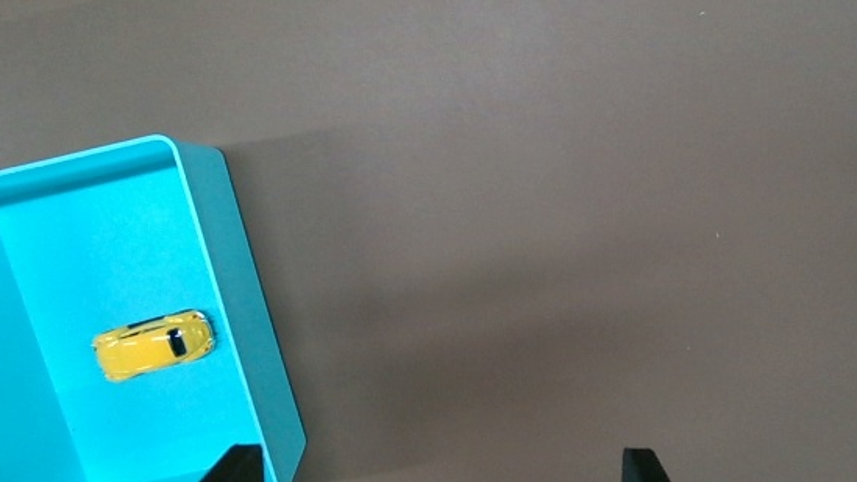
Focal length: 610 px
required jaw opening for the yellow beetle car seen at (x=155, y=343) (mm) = 47
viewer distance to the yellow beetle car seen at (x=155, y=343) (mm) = 537
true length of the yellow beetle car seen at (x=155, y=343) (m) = 0.101
